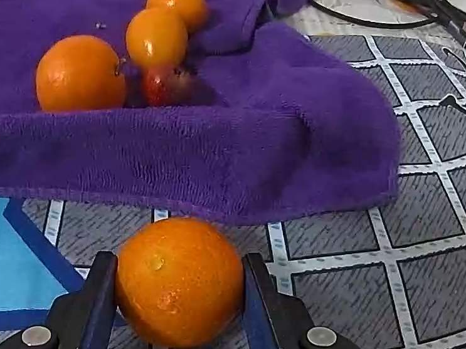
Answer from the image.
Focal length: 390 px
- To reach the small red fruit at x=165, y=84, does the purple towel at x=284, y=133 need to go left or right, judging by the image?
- Left.
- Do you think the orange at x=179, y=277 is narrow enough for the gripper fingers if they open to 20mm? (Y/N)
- N.
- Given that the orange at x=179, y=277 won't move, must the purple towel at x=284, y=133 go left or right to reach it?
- Left.
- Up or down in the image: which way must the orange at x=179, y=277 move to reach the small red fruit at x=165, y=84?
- Up.
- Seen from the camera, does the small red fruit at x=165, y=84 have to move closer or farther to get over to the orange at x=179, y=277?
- Closer.
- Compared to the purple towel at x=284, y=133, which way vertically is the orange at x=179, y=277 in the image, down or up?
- Down.
